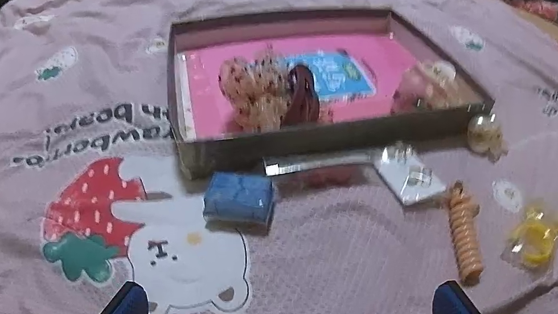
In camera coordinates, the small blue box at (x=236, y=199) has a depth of 8.9 in.
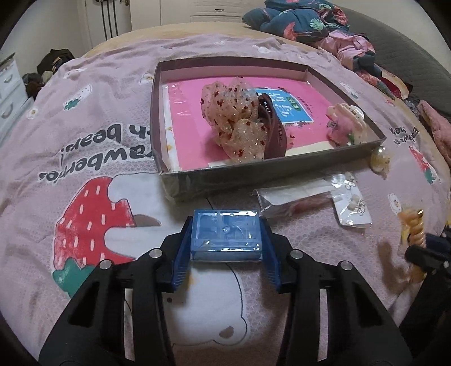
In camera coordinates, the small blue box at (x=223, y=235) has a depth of 3.8 in.
